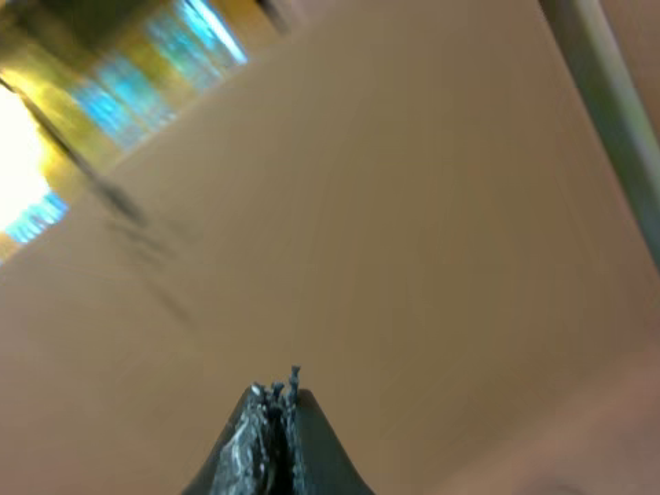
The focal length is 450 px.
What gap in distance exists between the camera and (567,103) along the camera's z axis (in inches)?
25.63

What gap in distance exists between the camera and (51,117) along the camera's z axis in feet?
6.910

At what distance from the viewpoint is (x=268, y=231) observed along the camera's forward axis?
24.08 inches

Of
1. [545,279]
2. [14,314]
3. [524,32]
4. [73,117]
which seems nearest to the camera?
[14,314]

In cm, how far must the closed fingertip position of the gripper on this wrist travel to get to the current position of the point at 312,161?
52.5

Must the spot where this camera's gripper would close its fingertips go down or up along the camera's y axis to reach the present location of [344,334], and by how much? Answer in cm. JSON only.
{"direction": "down", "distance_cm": 9.7}

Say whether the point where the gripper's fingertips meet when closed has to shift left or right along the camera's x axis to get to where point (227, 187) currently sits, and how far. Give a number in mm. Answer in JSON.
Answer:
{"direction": "left", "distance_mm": 127}

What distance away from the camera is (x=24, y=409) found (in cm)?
60.5

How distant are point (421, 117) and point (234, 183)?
266 mm

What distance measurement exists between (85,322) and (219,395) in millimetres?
221

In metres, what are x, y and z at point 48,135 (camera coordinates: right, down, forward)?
(-1.420, -0.567, 2.115)

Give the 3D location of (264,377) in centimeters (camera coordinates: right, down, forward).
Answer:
(-10.0, 19.7, 67.0)

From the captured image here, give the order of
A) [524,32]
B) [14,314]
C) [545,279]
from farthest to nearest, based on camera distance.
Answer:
1. [545,279]
2. [524,32]
3. [14,314]

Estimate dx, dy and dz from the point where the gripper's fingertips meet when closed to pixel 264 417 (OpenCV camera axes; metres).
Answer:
(-0.002, -0.005, -0.019)

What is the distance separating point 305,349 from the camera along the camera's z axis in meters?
0.672

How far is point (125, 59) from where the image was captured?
6.984 ft

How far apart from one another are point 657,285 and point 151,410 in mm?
823

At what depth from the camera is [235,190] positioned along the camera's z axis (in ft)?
1.924

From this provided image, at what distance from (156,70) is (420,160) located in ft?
6.584

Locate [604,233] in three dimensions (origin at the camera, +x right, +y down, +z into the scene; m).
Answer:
(0.417, -0.022, 0.721)

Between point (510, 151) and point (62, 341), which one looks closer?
point (62, 341)

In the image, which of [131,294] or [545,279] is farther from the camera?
[545,279]

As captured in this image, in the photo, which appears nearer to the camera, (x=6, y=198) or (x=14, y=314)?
(x=14, y=314)

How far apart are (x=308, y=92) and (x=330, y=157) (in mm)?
88

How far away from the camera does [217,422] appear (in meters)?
0.676

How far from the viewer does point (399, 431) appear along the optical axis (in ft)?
2.440

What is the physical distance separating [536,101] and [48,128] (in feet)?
7.475
